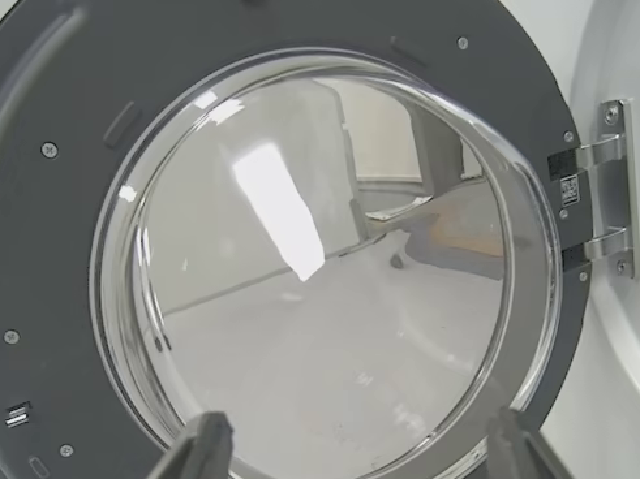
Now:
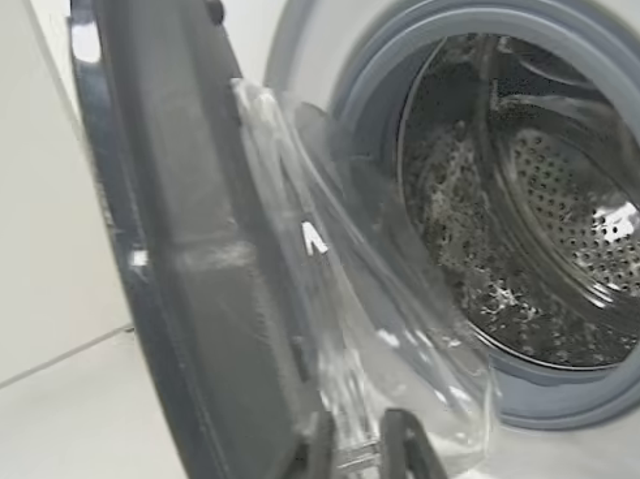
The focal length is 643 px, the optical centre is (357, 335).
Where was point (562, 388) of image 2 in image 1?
out of view
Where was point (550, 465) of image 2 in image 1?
out of view
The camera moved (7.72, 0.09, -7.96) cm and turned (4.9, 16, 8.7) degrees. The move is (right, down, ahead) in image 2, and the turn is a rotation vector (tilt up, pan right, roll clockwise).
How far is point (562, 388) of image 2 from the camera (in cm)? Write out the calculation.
Same point in image 1: out of view, so can't triangulate
Estimated depth ≈ 53.3 cm
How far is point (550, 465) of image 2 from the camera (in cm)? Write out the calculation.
Same point in image 1: out of view, so can't triangulate
Estimated depth ≈ 55.8 cm
